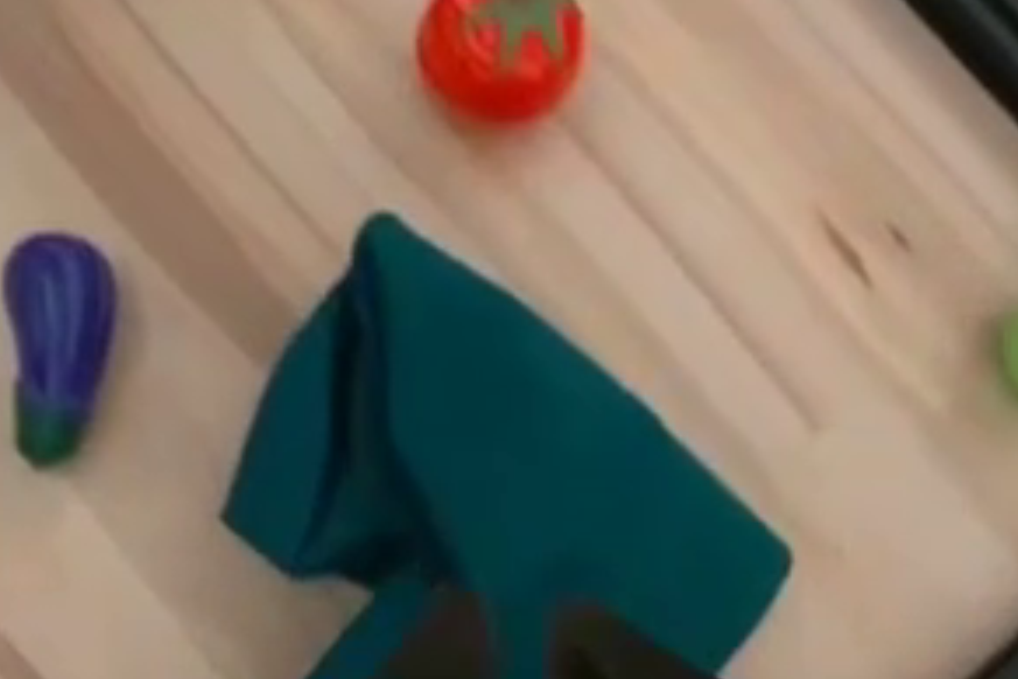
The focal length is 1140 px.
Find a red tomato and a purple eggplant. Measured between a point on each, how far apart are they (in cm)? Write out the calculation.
Red tomato: pixel (502, 36), depth: about 35.7 cm
Purple eggplant: pixel (57, 327), depth: about 35.3 cm
Offset in the image plane: about 16.6 cm
Depth offset = 35.7 - 35.3 = 0.4 cm
Straight-line distance = sqrt(offset in the image plane^2 + depth offset^2) = sqrt(16.6^2 + 0.4^2) = 16.6 cm
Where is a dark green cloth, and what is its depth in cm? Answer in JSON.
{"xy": [488, 523], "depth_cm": 32.0}
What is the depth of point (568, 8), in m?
0.363
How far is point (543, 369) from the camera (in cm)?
34.0
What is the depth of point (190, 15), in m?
0.404
